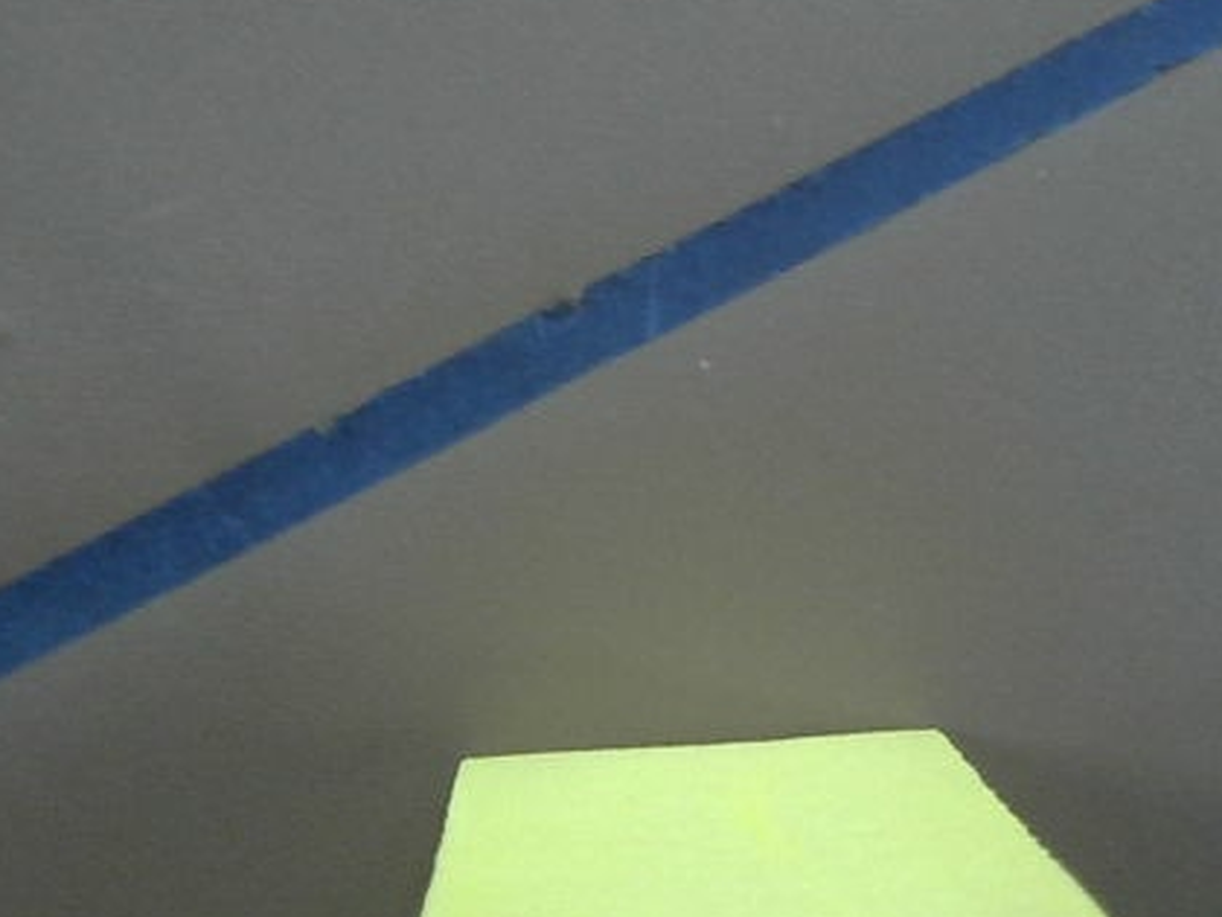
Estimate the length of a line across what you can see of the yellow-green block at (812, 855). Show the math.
Real size ≈ 6.0 cm
Edge pixels: (440, 855), (1045, 855)
Apparent size = 1045 - 440 = 605 px
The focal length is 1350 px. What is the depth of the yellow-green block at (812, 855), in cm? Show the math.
Distance = focal length * real size / apparent size = 1350 * 6.0 / 605 = 13.4 cm
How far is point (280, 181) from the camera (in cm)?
16.9
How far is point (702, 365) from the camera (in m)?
0.176
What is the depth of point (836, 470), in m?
0.178
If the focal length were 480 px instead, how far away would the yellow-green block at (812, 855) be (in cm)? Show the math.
Distance = focal length * real size / apparent size = 480 * 6.0 / 605 = 4.8 cm
